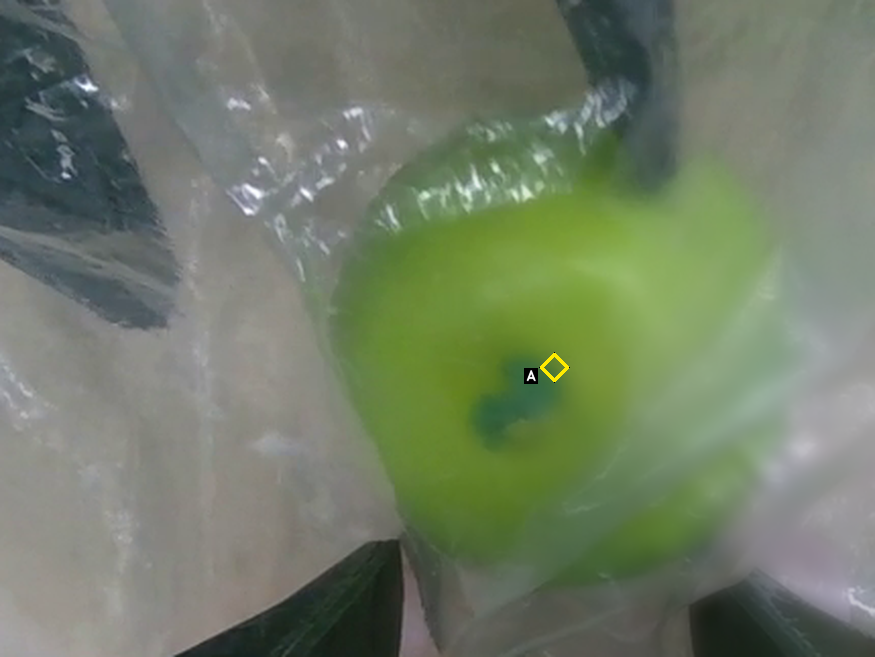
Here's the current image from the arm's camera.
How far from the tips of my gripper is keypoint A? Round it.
5 cm.
